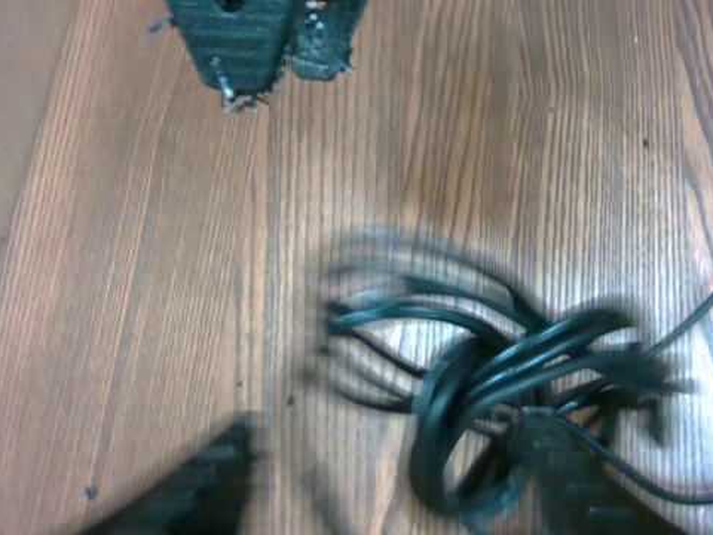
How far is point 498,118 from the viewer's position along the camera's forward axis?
11.78 inches

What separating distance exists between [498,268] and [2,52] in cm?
48.2

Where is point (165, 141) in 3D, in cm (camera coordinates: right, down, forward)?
(-15.6, -10.4, 41.4)

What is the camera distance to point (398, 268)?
300mm

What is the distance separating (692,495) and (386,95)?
0.963ft

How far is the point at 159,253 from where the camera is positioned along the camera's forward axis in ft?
1.257

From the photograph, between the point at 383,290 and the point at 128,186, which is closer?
the point at 383,290

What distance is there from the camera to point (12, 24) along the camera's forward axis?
470 mm

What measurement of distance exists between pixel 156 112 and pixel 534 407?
381mm

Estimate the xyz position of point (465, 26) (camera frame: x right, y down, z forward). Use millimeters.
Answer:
(76, -167, 327)

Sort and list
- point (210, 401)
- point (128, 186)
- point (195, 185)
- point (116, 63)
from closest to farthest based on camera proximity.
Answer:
point (210, 401), point (195, 185), point (128, 186), point (116, 63)

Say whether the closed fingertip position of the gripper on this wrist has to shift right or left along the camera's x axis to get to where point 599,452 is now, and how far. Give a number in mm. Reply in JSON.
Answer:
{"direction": "right", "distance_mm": 114}

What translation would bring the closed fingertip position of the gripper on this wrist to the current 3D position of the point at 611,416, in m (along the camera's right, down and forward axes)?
(0.121, 0.042, 0.137)

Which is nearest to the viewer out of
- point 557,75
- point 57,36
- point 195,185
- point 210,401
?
point 557,75

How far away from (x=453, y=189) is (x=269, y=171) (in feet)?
0.461

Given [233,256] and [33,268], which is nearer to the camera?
[233,256]

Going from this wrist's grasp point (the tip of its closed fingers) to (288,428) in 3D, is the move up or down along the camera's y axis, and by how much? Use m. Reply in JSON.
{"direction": "down", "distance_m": 0.065}

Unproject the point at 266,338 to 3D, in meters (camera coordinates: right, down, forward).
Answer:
(-0.058, 0.046, 0.325)

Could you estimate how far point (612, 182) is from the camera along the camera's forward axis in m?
0.261

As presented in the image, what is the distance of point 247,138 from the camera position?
379 mm

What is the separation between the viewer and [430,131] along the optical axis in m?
0.316

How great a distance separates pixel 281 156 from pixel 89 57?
0.266 meters

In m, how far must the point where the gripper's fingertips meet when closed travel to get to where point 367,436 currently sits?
0.197

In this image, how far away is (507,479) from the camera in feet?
0.789

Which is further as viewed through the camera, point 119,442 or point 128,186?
point 128,186

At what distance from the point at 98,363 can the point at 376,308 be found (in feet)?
0.736

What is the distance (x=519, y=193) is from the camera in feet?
0.923
